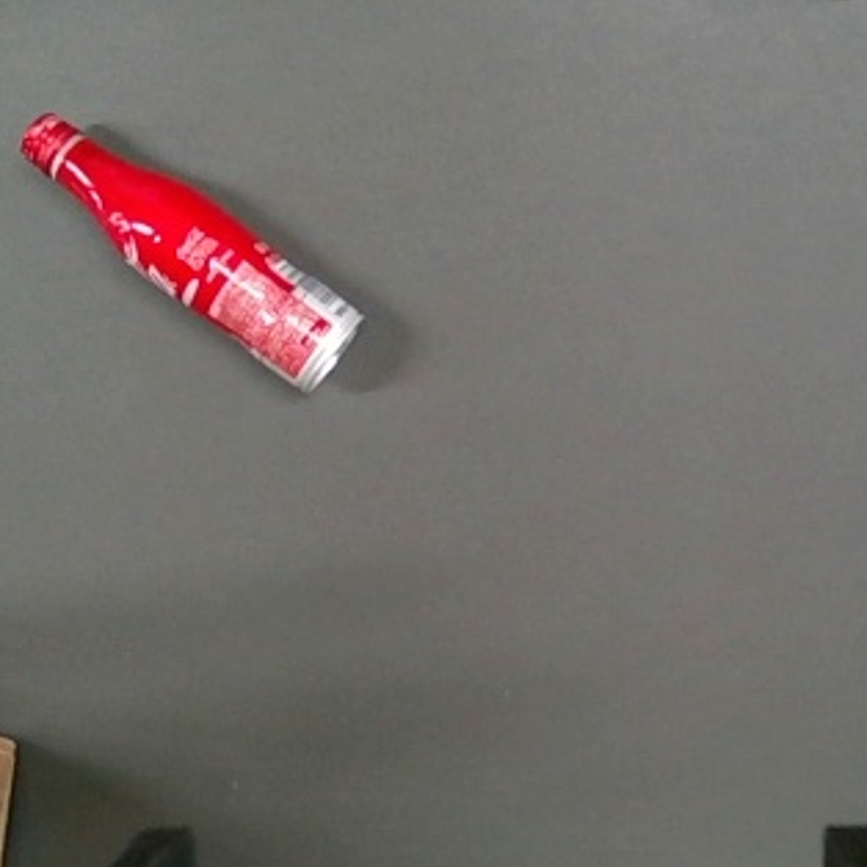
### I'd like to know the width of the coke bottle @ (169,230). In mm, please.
~51 millimeters

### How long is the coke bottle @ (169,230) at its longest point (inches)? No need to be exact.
~8 inches

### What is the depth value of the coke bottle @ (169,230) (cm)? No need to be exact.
~54 centimeters

